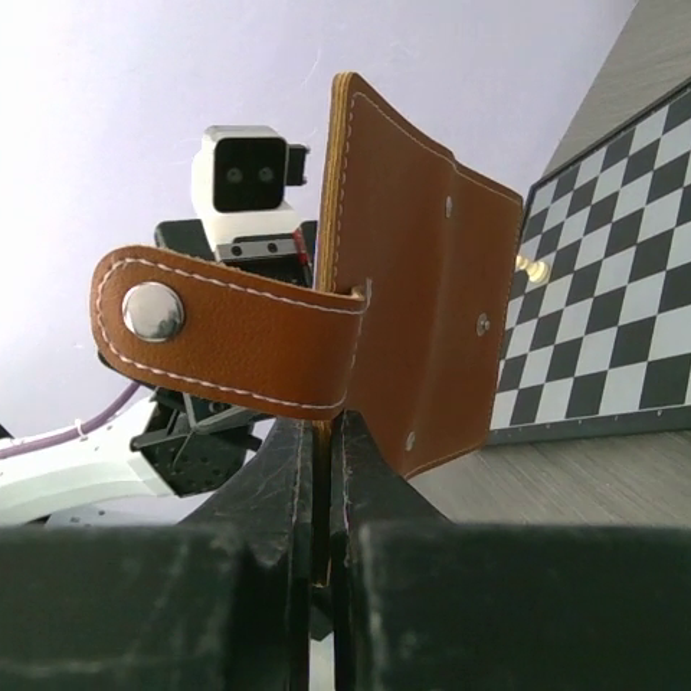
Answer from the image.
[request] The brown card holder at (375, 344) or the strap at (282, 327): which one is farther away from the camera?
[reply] That would be the brown card holder.
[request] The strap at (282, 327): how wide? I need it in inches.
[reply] It's about 0.9 inches across.
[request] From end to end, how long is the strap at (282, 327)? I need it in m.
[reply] Around 0.044 metres, longest side.
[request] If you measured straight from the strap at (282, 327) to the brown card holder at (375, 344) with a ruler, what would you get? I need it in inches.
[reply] The distance is about 1.7 inches.
